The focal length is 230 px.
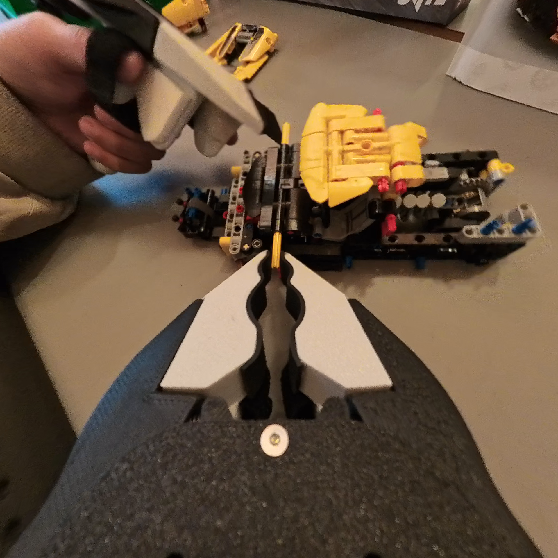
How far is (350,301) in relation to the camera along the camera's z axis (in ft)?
0.311

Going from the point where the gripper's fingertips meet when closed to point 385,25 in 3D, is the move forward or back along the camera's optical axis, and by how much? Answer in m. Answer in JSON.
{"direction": "forward", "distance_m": 0.140}

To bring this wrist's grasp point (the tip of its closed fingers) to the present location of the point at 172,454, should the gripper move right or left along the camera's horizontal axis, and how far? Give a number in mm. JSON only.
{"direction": "left", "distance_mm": 21}

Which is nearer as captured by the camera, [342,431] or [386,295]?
[342,431]

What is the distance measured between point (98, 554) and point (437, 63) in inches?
15.73

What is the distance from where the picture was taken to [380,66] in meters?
0.262

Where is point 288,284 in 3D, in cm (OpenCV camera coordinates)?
(0.4, 0.2, 10.4)

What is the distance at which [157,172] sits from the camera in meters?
0.238

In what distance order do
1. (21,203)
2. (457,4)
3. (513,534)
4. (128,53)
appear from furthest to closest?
(457,4), (21,203), (128,53), (513,534)

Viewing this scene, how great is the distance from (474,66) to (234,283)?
308 millimetres

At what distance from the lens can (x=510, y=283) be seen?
0.153m

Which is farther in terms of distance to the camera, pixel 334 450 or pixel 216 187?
pixel 216 187

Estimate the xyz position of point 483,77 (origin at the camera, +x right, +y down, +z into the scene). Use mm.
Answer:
(191, -188, 219)

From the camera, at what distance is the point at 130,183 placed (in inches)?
9.28

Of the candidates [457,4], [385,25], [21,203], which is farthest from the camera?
[385,25]

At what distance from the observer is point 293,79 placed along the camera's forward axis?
0.273 metres

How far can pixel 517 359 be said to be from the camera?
0.445 ft

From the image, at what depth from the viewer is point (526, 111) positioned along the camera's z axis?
0.686 ft

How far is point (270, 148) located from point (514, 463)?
0.229m

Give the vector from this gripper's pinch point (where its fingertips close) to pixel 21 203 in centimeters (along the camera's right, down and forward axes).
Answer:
(-19.7, -4.3, 2.8)

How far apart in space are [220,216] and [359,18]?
0.349m

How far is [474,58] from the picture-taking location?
21.6cm

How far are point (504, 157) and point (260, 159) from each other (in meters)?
0.201

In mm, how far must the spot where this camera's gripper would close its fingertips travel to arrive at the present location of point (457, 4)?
366

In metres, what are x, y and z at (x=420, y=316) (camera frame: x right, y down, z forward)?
(0.092, 0.024, 0.152)

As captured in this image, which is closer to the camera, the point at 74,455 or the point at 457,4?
the point at 74,455

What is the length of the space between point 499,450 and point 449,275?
9.9 cm
